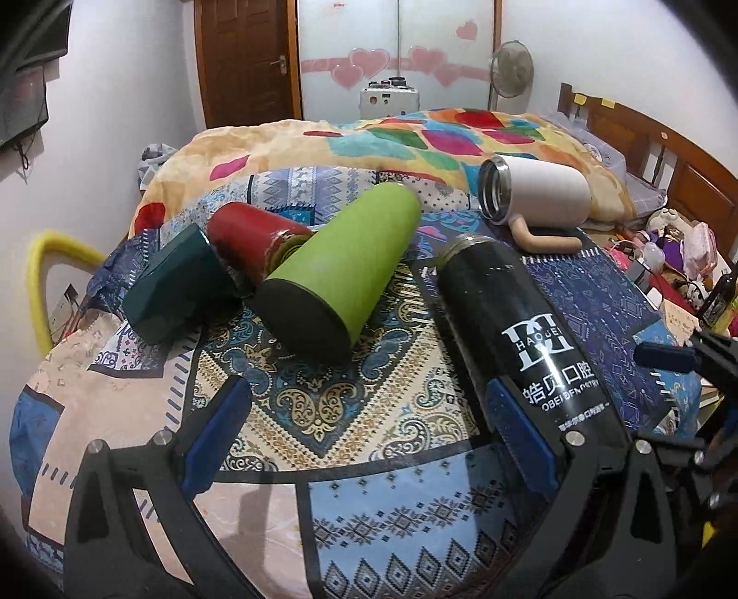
Question: Where in the image can you see a black flask?
Answer: x=521, y=341

Question: Work out which of the surface at x=468, y=298 and the white mug is closer to the camera.
Answer: The surface at x=468, y=298

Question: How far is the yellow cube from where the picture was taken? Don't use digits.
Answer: Yellow cube not found

Question: Where in the image can you see the dark green cup?
Answer: x=180, y=290

Question: I need to know if the surface at x=327, y=387 is closer than 10 centimetres to the camera. (yes/no)
Answer: No

